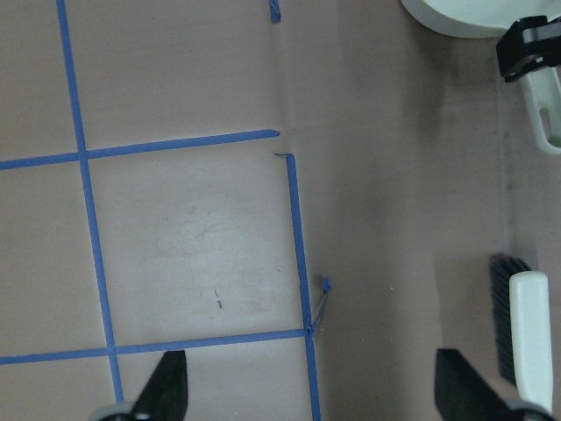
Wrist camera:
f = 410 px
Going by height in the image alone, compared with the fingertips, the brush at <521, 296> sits higher.
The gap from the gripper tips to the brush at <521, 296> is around 13.7 inches.
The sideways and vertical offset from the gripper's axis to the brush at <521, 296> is 9.1 inches to the right and 2.3 inches down.
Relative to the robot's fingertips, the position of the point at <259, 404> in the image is lower.
